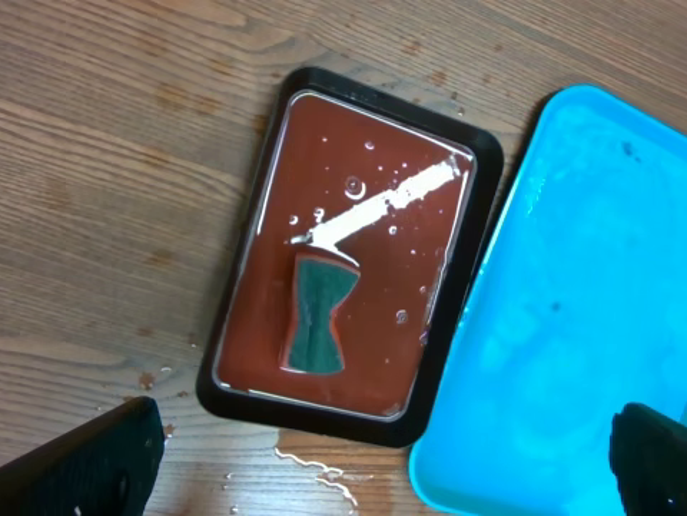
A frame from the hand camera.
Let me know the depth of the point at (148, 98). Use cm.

36.7 cm

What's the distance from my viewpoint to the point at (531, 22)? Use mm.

406 mm

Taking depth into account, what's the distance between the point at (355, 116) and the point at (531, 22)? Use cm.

18.9 cm

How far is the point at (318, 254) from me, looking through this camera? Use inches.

15.4 in

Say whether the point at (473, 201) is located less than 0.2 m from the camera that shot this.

no

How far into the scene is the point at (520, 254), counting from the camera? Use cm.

41.9 cm

